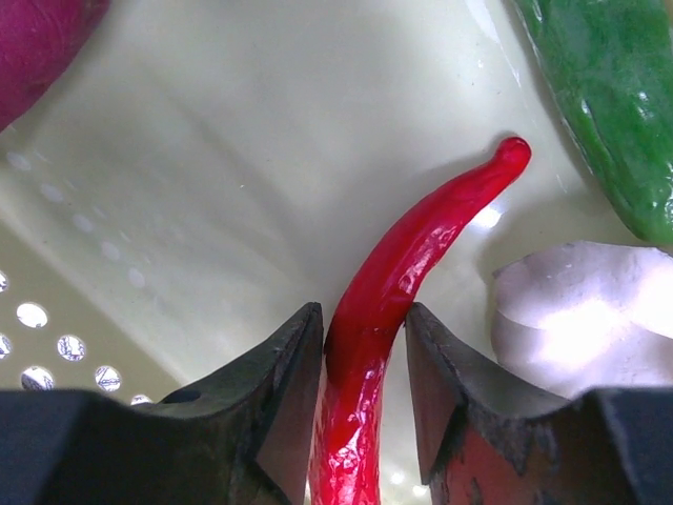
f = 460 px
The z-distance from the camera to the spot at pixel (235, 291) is 16.0 centimetres.
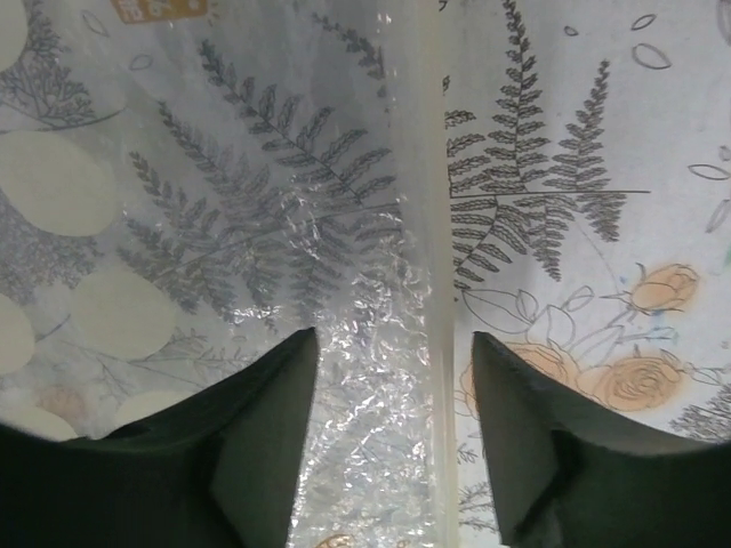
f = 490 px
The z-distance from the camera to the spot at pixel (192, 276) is 15.8 centimetres.
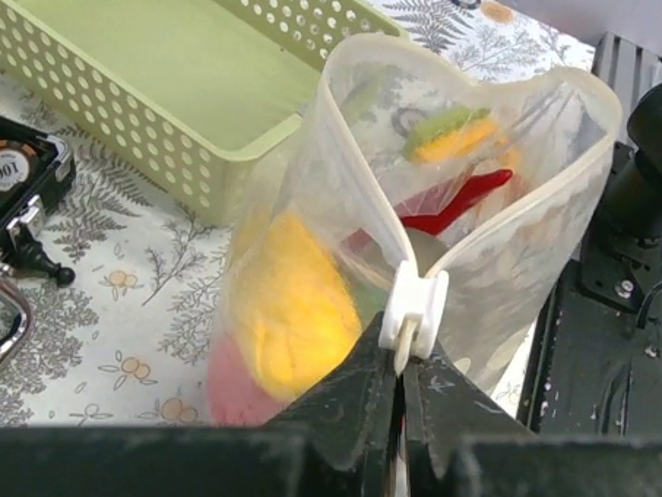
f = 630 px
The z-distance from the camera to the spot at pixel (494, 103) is 17.8 centimetres.
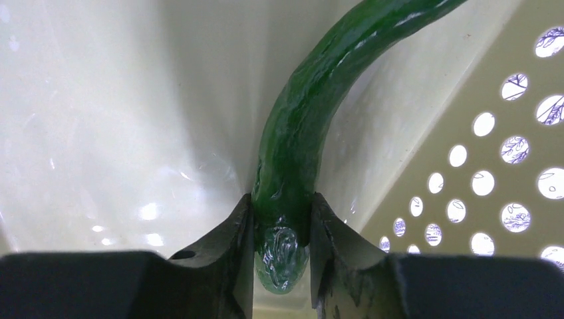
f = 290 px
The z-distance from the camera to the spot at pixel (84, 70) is 10.4 centimetres.
